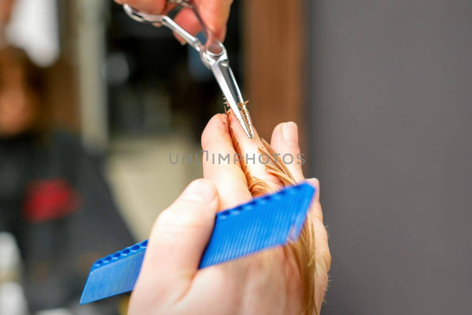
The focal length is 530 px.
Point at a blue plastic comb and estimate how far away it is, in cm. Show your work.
Position in the image: (221, 243)
Edge pixels: (82, 293), (310, 200)
Size in the image = √((310 − 82)² + (293 − 200)²) = 246 px
Actual size ≈ 14.2 cm
Depth = focal length × actual size / size in the image = 530 × 14.2 / 246 = 30.6 cm
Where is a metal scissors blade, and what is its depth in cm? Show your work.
Position in the image: (232, 93)
Edge pixels: (217, 59), (252, 138)
Size in the image = √((252 − 217)² + (138 − 59)²) = 86 px
Actual size ≈ 6.7 cm
Depth = focal length × actual size / size in the image = 530 × 6.7 / 86 = 41.3 cm
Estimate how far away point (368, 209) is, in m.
0.533
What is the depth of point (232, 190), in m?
0.356
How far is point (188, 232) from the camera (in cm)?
32.2
